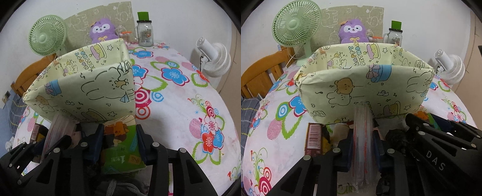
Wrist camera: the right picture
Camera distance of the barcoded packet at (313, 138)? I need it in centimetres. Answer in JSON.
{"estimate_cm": 9}
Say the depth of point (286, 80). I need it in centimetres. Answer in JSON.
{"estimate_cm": 29}
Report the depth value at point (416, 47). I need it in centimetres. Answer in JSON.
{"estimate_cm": 57}
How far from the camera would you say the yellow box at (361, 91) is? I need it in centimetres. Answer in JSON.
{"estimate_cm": 12}
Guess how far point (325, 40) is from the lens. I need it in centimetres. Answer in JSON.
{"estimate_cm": 48}
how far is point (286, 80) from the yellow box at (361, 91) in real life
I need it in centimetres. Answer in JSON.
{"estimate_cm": 35}
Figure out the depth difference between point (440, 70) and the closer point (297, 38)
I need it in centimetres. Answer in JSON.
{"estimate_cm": 27}
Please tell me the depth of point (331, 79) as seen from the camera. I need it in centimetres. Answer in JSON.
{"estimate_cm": 10}
